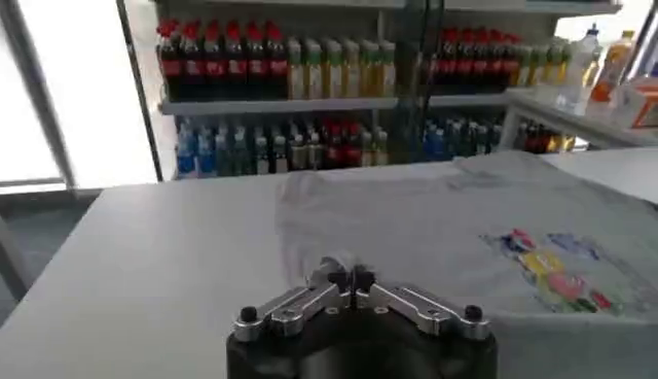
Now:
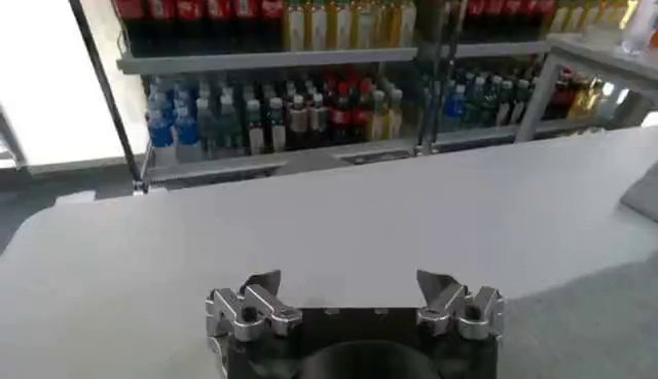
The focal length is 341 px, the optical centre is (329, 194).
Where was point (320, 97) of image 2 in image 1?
[316, 136]
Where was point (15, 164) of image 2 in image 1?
[66, 187]
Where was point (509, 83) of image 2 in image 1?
[484, 129]
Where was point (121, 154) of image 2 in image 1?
[154, 179]
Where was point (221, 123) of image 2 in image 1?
[234, 155]
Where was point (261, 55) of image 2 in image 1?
[269, 102]
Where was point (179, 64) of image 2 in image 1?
[204, 108]
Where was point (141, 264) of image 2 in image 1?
[165, 213]
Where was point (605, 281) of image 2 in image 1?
[435, 233]
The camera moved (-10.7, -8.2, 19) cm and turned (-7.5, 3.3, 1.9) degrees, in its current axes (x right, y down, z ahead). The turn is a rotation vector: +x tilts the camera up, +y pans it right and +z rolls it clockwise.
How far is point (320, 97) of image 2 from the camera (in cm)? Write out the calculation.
In image 1: (316, 136)
Lens distortion: small
With the camera's turn undone = (316, 136) rotated by (7.5, -3.3, -1.9) degrees = (293, 89)
Parallax in x = 293 − 320 = -27 px
Pixels from centre = 293 − 329 = -36 px
Depth = (focal length × move right − pixels from centre × move ahead) ÷ parallax = (341 × (-10.7) − (-36) × 19) ÷ (-27) = (-3648.7 − (-684)) ÷ (-27) = -2964.7 ÷ (-27) = 109.8 cm
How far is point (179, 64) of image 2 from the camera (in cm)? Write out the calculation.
In image 1: (204, 108)
Lens distortion: small
With the camera's turn undone = (204, 108) rotated by (7.5, -3.3, -1.9) degrees = (171, 61)
Parallax in x = 171 − 179 = -8 px, too small to triangulate
Depth by eye ≈ 92.7 cm
